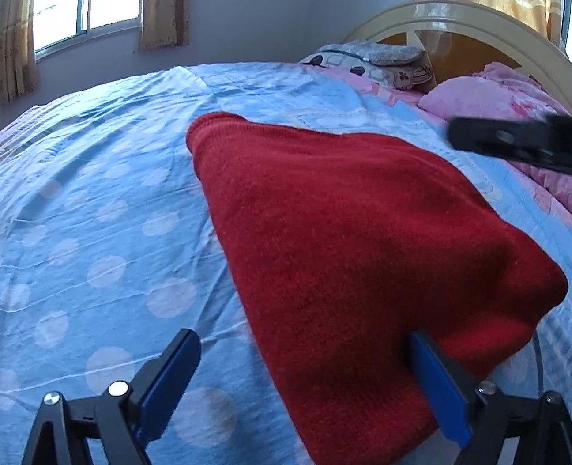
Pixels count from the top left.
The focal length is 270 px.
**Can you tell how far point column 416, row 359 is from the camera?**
approximately 8.5 centimetres

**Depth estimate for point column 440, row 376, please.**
approximately 6.8 centimetres

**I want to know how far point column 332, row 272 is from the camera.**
approximately 10.2 centimetres

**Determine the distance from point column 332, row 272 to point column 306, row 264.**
approximately 1.0 centimetres

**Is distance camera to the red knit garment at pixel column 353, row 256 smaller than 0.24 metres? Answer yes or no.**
yes

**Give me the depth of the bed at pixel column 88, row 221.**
approximately 18.3 centimetres

